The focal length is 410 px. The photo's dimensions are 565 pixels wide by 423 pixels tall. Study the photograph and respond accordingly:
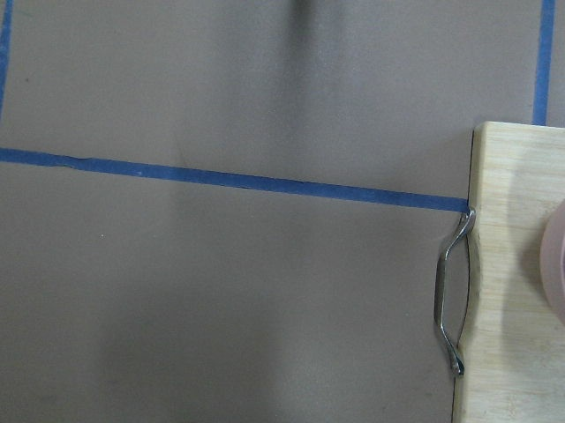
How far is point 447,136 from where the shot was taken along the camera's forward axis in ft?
0.986

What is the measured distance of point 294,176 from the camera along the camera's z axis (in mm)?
299

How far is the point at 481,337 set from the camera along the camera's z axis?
0.918 feet

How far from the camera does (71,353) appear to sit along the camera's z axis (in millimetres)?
292

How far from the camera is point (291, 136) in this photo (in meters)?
0.300

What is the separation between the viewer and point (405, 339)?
29.4 cm

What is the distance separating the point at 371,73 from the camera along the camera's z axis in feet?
0.992

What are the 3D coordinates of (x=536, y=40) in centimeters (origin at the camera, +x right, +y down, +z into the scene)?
(18.9, -12.8, 30.4)

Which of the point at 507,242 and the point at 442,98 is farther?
the point at 442,98

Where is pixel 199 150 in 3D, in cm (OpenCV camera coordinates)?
(-6.2, -4.4, 29.9)

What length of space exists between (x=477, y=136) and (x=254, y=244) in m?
0.179

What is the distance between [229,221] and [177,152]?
0.206ft

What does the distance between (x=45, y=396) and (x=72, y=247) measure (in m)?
0.108

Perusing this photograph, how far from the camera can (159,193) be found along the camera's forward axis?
0.297 metres

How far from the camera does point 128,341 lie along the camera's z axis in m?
0.293

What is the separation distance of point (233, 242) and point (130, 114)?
121 mm

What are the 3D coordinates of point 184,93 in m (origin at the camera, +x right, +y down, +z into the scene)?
(-0.073, -0.086, 0.301)

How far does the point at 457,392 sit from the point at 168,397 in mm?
205

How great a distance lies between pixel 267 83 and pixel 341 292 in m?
0.163
